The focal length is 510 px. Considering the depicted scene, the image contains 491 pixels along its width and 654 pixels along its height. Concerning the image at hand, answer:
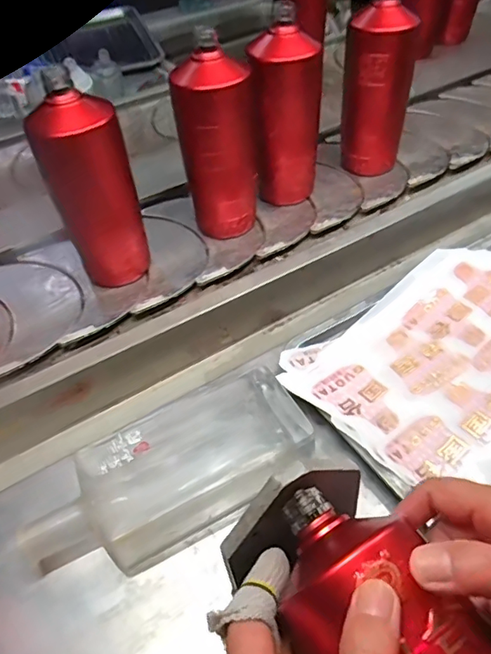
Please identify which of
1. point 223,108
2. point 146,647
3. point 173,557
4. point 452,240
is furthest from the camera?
point 452,240

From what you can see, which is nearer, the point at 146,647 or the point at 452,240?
the point at 146,647

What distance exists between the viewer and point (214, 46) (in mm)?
490

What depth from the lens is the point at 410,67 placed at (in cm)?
60.9

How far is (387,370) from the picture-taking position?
480 mm

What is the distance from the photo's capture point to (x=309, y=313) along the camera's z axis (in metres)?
0.592

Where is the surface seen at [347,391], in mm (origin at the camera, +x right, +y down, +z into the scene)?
(92, 58, 460)

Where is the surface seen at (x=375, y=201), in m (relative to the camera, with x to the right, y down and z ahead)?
(0.162, -0.156, 0.633)

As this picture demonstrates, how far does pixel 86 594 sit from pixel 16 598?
51 millimetres

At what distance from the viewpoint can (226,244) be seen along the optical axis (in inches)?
23.81

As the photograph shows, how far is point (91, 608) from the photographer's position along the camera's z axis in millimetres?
369

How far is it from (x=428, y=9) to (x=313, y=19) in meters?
0.278

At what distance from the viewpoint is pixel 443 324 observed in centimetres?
51.6

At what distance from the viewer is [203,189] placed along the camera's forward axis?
57.8 cm

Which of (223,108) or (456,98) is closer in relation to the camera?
(223,108)

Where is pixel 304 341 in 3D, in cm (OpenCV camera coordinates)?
(5.8, 1.5, 50.1)

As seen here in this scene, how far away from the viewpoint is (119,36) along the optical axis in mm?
1217

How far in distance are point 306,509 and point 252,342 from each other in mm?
304

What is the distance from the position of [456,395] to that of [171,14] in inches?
50.12

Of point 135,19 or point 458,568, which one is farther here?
point 135,19

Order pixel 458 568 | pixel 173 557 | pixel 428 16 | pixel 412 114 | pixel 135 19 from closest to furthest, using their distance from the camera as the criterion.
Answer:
1. pixel 458 568
2. pixel 173 557
3. pixel 412 114
4. pixel 428 16
5. pixel 135 19

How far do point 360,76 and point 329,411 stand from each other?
0.421 meters

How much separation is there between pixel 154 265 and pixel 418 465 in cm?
35.7
